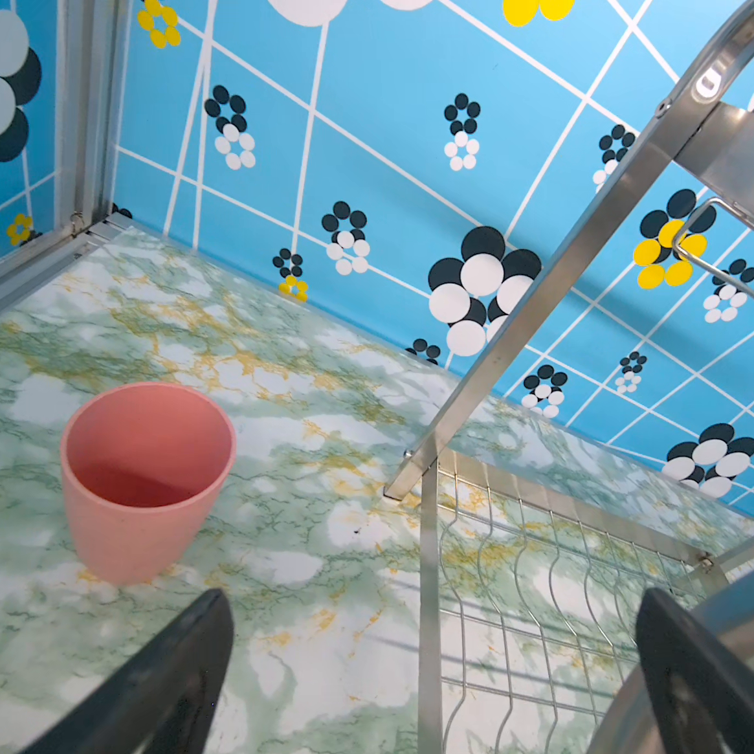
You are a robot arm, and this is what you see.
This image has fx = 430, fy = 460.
Along the line the hand is pointing, how far ahead of the fingertips does the pink cup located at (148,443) lie?
A) 1.4in
B) 6.4in
C) 3.0in
Answer: B
Quick one: is the pink cup leftward of the tool tip?
A) No
B) Yes
Answer: B
